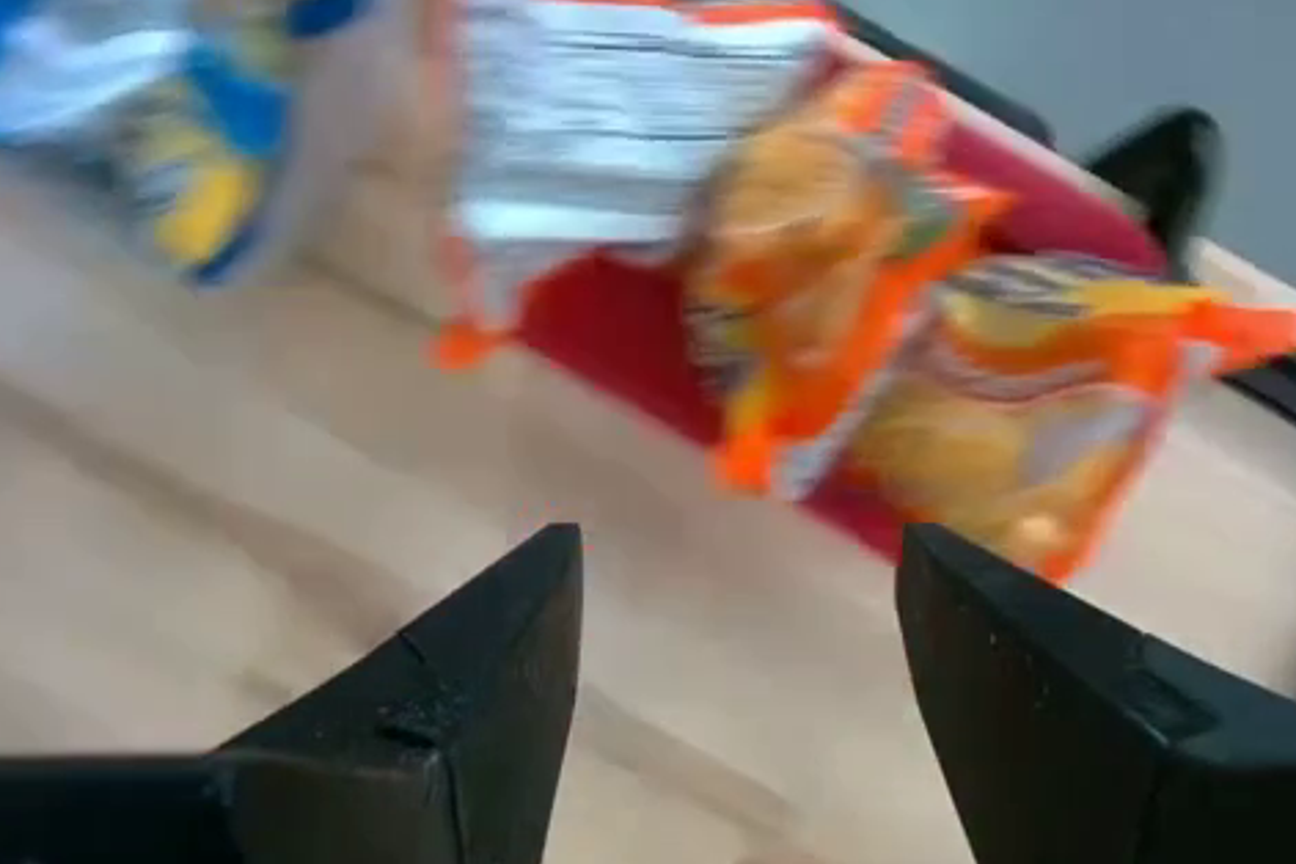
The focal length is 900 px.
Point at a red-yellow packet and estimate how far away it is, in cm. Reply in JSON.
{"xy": [1057, 356], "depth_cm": 22.3}
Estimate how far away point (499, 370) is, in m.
0.328
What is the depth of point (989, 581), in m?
0.087
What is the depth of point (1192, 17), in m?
1.222
